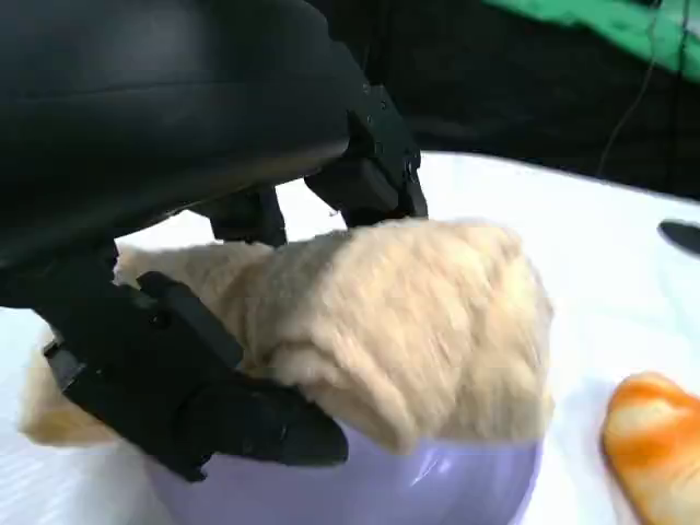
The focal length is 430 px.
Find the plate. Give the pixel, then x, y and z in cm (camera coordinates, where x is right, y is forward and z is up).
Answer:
(438,493), at (3.8, 19.8, -10.7)

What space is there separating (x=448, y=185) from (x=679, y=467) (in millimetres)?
287

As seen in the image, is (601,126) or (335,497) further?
(601,126)

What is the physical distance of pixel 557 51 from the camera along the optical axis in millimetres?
667

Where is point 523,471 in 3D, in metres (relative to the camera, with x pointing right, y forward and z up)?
(0.078, 0.198, -0.097)

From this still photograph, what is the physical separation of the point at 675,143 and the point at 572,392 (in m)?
0.636

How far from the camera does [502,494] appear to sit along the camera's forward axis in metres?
0.193

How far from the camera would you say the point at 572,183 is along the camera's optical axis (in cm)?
45.8

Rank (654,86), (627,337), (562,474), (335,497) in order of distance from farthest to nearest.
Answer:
(654,86), (627,337), (562,474), (335,497)

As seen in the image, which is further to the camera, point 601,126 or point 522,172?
point 601,126

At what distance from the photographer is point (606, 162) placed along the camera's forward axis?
0.735m

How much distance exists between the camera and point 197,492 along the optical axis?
177 mm

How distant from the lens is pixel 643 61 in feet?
2.089

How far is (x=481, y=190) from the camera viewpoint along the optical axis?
42.1 centimetres

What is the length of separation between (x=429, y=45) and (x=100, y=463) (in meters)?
0.740

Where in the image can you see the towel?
(405,329)

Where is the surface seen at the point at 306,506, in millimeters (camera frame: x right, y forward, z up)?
(-21, 186, -106)

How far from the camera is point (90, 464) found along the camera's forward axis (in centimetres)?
19.1

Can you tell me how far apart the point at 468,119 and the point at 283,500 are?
0.719 m
